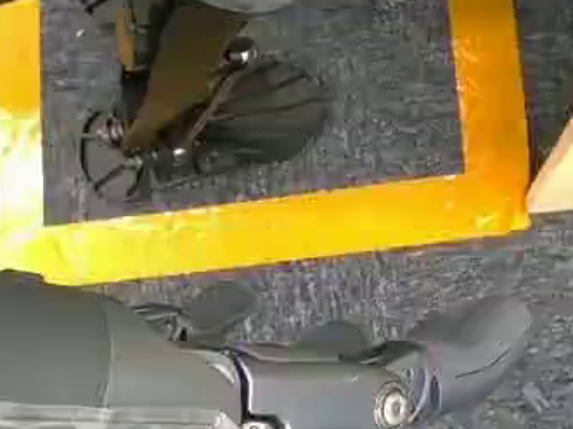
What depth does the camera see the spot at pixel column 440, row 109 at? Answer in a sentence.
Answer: The distance from the camera to the spot at pixel column 440, row 109 is 70 centimetres.
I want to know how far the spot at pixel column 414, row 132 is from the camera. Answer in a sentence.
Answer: The spot at pixel column 414, row 132 has a depth from the camera of 70 centimetres.
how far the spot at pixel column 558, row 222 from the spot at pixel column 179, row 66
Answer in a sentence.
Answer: In the real scene, the spot at pixel column 558, row 222 and the spot at pixel column 179, row 66 are separated by 37 centimetres, point to point.
